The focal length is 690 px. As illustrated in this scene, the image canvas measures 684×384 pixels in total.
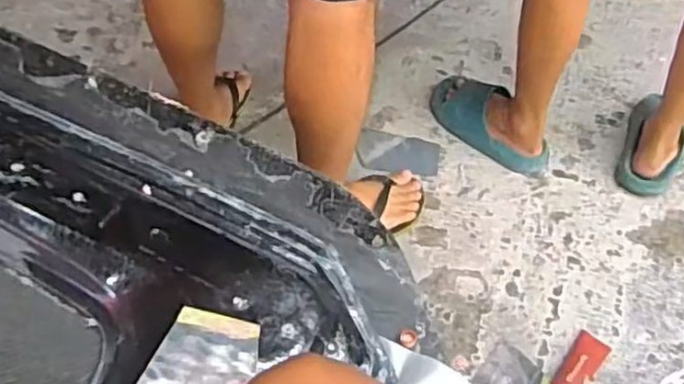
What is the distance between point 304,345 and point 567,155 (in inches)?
29.51

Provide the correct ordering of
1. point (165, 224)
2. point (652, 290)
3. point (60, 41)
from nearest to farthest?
point (165, 224) → point (652, 290) → point (60, 41)

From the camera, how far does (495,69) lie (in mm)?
1420

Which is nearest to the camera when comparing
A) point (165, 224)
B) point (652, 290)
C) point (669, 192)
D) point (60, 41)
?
point (165, 224)

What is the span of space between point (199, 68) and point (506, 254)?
57.3 cm

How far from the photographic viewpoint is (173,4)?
3.062 ft

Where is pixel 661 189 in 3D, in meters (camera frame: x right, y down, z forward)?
(0.570, -0.004, 1.202)

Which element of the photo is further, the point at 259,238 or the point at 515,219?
the point at 515,219

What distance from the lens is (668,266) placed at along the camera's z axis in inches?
43.82

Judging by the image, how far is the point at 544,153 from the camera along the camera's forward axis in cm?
125.8

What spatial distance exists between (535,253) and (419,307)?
0.421 metres

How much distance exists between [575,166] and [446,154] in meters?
0.240

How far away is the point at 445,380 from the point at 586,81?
0.886m

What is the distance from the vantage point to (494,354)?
102.6cm

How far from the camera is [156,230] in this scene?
75.4 cm

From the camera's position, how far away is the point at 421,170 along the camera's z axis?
1254 millimetres

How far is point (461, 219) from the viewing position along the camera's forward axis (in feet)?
3.891

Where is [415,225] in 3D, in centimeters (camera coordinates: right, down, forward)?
(12.5, 5.7, 117.4)

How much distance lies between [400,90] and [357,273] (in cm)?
66.8

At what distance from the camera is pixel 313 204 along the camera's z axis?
80.9 centimetres

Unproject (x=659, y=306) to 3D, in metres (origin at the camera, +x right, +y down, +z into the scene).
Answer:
(0.505, 0.182, 1.069)

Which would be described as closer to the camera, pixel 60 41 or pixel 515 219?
pixel 515 219

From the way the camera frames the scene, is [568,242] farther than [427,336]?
Yes
